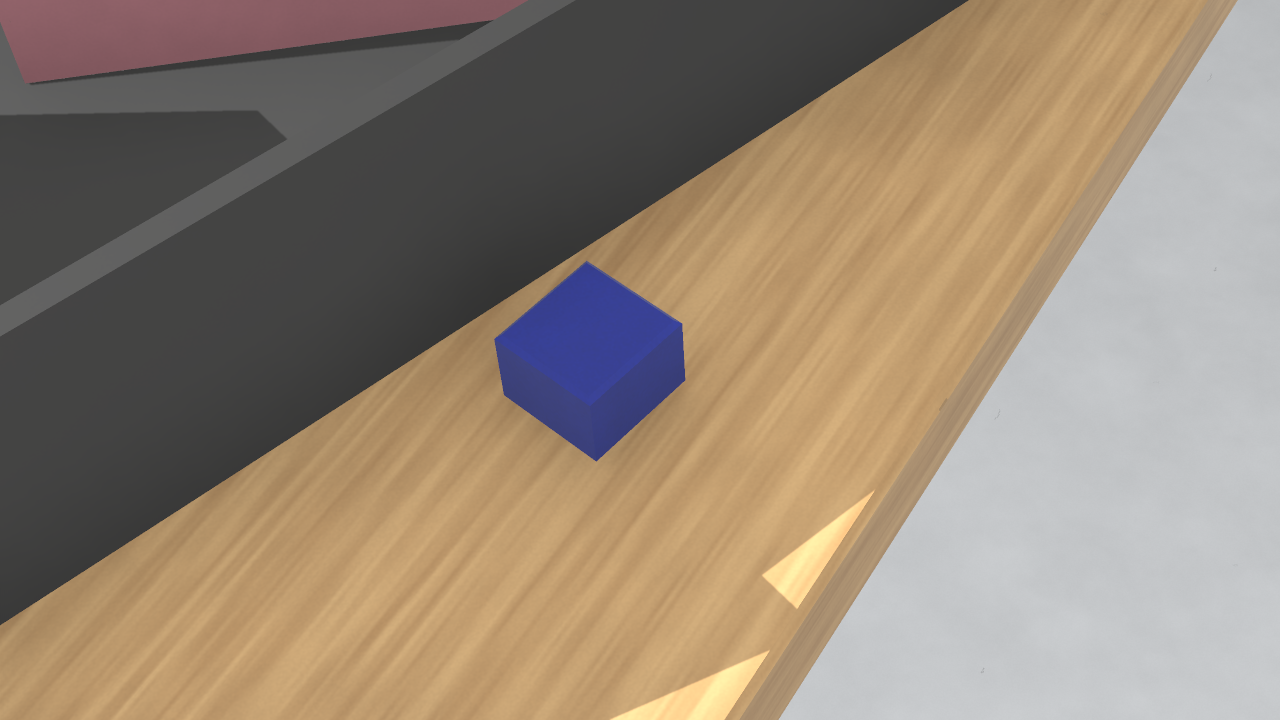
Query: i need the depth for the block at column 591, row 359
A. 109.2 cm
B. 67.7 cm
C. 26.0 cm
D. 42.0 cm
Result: D.
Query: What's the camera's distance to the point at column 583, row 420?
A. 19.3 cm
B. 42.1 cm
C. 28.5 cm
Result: B.
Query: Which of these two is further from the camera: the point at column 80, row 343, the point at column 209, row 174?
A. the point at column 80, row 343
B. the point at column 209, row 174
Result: B.
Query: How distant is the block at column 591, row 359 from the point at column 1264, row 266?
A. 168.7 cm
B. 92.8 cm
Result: B.
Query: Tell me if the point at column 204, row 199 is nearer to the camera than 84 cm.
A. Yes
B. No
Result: A.
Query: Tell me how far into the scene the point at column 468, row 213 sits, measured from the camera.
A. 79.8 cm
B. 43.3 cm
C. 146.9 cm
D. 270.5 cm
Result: B.
